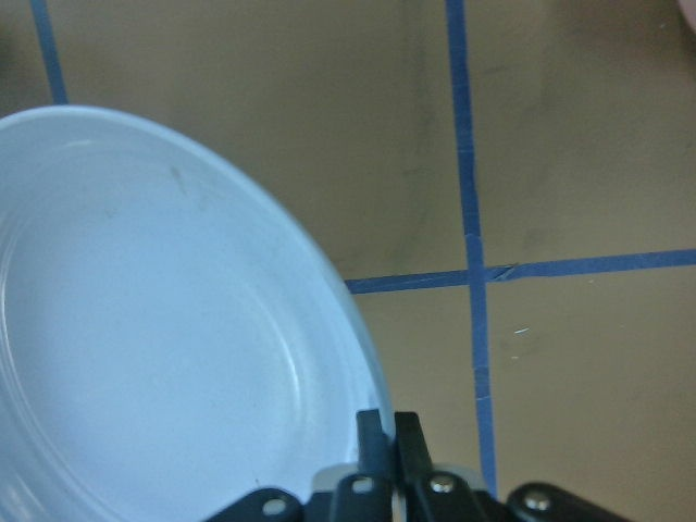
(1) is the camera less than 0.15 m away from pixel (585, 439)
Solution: No
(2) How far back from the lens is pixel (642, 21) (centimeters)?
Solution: 27.1 cm
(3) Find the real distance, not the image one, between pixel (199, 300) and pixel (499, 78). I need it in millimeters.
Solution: 207 mm
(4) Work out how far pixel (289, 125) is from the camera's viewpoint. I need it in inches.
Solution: 11.8 in
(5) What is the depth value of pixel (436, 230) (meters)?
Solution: 0.307 m
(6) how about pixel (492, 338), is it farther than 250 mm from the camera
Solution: Yes
